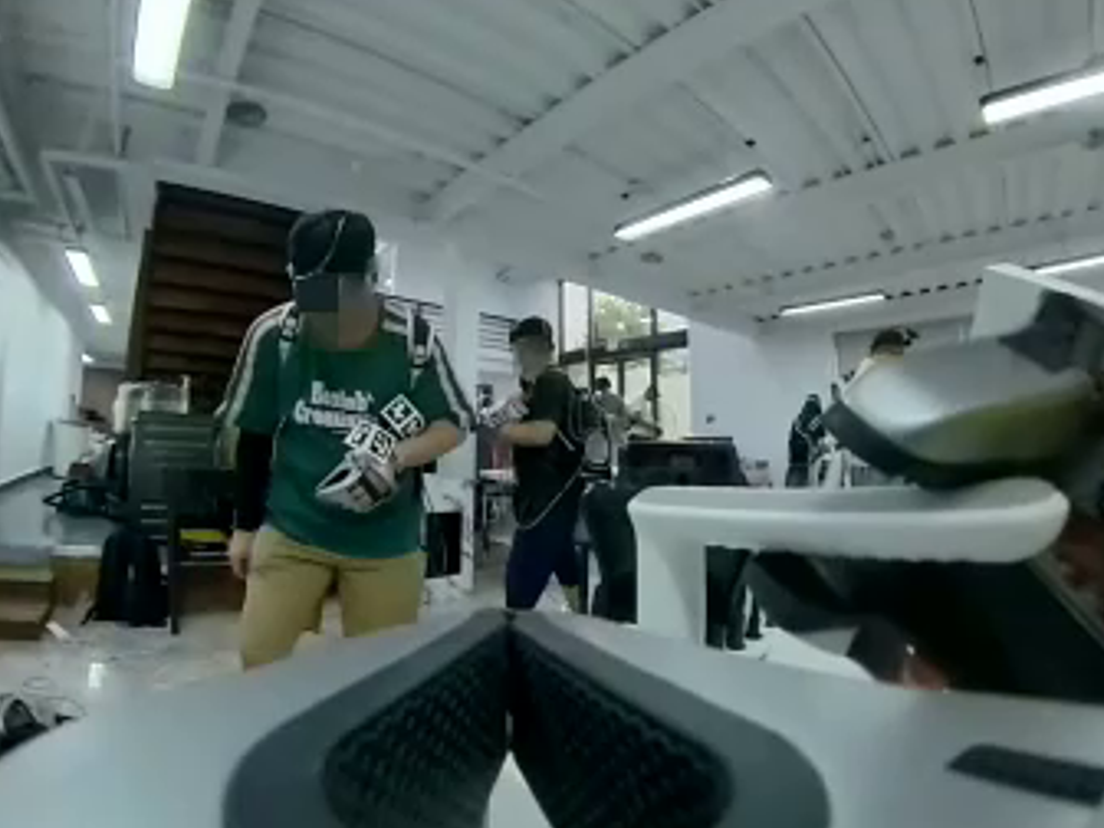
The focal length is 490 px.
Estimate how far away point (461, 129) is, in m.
2.79
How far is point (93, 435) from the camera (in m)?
5.17
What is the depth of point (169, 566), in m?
2.13
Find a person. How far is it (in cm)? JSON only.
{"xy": [326, 438], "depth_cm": 111.3}
